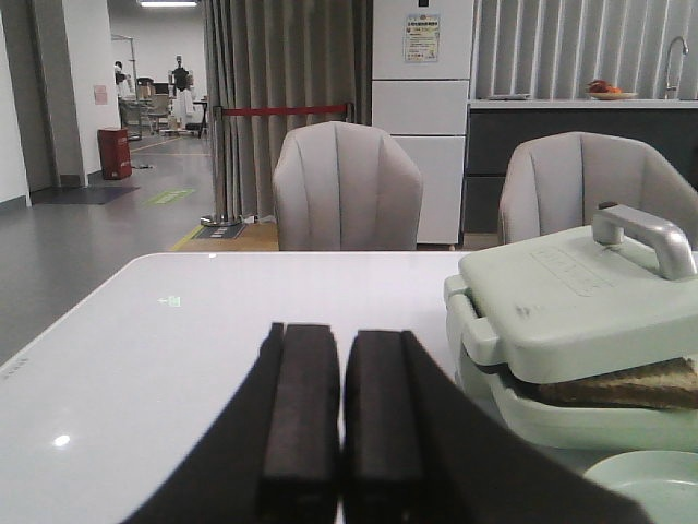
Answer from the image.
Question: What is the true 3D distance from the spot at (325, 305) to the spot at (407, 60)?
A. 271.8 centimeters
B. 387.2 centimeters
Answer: A

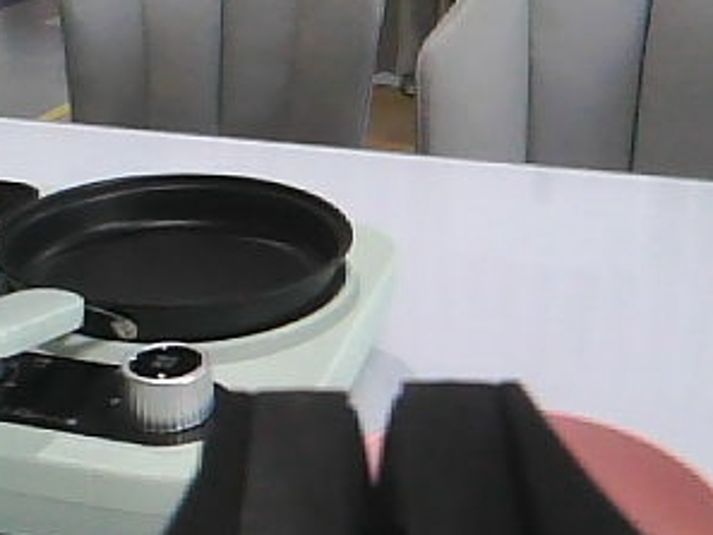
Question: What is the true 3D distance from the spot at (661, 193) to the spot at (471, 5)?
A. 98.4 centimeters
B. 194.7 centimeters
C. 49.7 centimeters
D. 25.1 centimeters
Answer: C

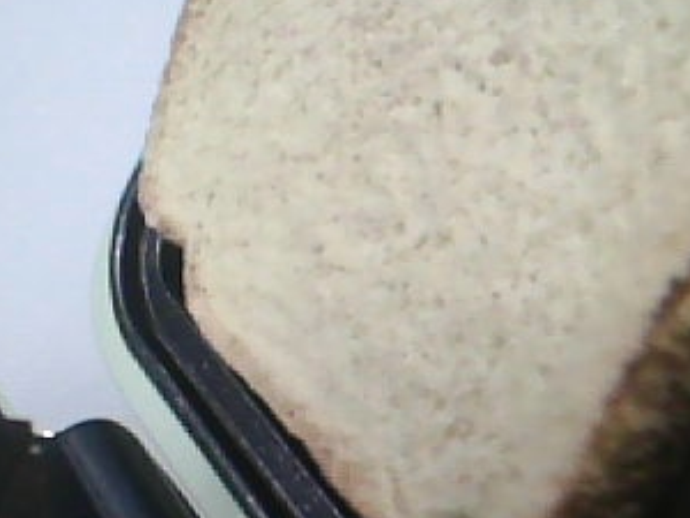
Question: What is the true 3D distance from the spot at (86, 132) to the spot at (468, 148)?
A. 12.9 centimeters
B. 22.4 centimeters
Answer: B

